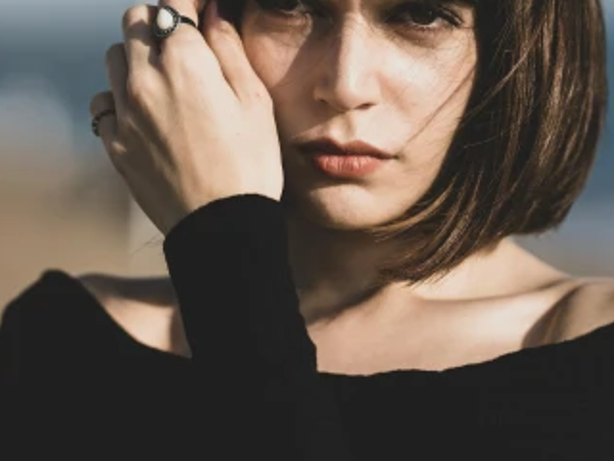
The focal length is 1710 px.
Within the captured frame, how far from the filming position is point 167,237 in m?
1.91

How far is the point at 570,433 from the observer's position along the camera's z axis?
1861 mm

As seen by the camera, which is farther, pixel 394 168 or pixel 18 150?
pixel 18 150

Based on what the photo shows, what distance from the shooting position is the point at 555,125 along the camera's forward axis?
2.07 meters

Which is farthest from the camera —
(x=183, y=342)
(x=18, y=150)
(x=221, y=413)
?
(x=18, y=150)

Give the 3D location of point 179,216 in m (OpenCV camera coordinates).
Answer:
(-0.14, -0.02, 1.92)

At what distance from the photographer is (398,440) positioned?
1964 mm

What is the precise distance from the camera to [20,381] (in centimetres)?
224

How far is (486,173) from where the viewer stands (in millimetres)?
2050

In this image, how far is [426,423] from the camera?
1.96 metres

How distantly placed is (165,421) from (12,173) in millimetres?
32142

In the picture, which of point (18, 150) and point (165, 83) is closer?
point (165, 83)

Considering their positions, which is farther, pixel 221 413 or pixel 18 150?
pixel 18 150

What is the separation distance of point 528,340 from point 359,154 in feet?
1.01

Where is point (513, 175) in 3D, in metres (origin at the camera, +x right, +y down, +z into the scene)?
(0.25, -0.07, 2.07)

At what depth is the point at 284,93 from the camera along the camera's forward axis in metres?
2.00

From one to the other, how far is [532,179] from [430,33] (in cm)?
25

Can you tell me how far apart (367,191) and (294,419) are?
36 cm

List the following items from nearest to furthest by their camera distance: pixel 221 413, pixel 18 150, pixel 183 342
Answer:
pixel 221 413 < pixel 183 342 < pixel 18 150

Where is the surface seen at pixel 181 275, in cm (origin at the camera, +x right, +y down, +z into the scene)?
(-14, 5, 187)

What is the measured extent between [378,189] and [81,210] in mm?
25246

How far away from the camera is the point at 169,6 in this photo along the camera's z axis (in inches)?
80.3

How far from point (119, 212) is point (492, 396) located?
23019mm
